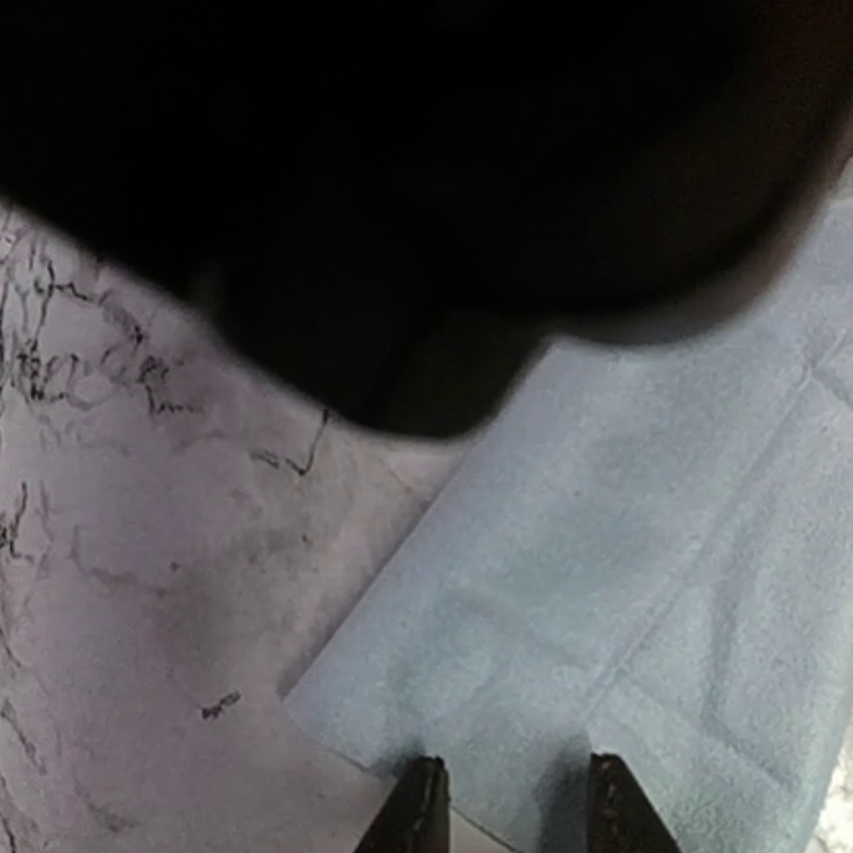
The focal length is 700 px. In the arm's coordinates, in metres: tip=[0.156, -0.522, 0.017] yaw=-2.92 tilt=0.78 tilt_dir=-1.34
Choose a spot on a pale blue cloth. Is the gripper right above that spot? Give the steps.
Pale blue cloth: pixel (643, 575)
Going straight down, the gripper lands at: (517, 783)
Error right in the picture: about 0.020 m
Error up in the picture: about 0.031 m
Picture right, in the arm's axes = (cos(yaw), sin(yaw)) = (cos(-2.92), sin(-2.92)) = (-0.976, -0.220)
Picture up, in the arm's axes = (-sin(yaw), cos(yaw)) = (0.220, -0.976)
Move = error right * picture right + error up * picture up = 0.020 * (-0.976, -0.220) + 0.031 * (0.220, -0.976) = (-0.013, -0.035) m
New position = tip + move = (0.156, -0.522) + (-0.013, -0.035) = (0.143, -0.557) m
Distance to move = sqrt((-0.013)^2 + (-0.035)^2) = 0.037 m
Lined up (within 0.02 m)? 0.037 >= 0.02, so no
